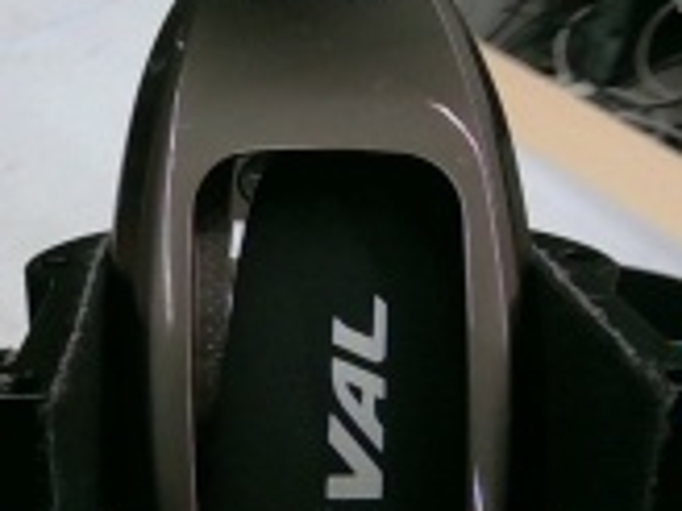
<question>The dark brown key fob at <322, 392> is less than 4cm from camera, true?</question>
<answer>no</answer>
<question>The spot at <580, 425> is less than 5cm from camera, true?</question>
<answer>no</answer>
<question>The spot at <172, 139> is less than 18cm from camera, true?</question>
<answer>yes</answer>
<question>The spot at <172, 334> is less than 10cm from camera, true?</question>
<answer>yes</answer>
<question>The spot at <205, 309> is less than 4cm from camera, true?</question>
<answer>no</answer>
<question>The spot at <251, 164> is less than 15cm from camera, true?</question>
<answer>yes</answer>
